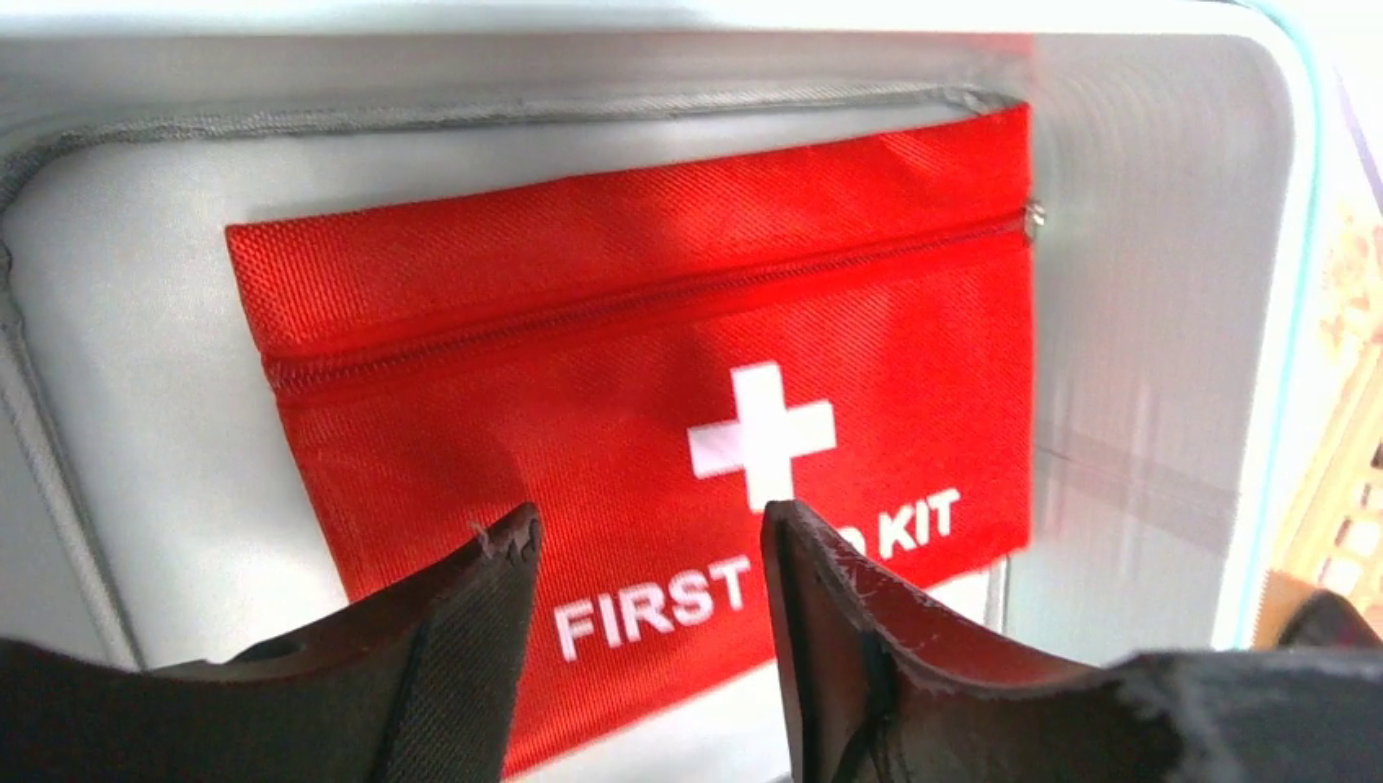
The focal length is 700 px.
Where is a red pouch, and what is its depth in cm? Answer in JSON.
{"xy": [649, 349], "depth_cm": 15.4}
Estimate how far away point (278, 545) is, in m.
0.144
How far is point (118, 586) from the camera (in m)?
0.134
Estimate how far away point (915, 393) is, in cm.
18.3
